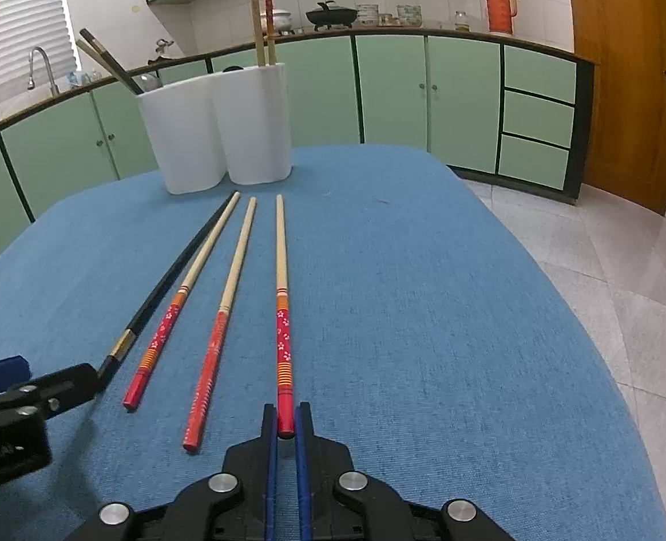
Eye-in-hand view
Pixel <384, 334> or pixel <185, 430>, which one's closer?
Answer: Between pixel <185, 430> and pixel <384, 334>, the one closer to the camera is pixel <185, 430>.
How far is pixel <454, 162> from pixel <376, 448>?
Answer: In the real scene, pixel <454, 162> and pixel <376, 448> are separated by 183.4 centimetres, point to point.
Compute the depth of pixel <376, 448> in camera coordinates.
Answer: In camera coordinates, pixel <376, 448> has a depth of 11.8 centimetres.
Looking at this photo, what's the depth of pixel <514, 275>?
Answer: The camera depth at pixel <514, 275> is 20.5 centimetres.
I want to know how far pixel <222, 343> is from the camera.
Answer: The camera's distance to pixel <222, 343> comes out to 16.7 centimetres.
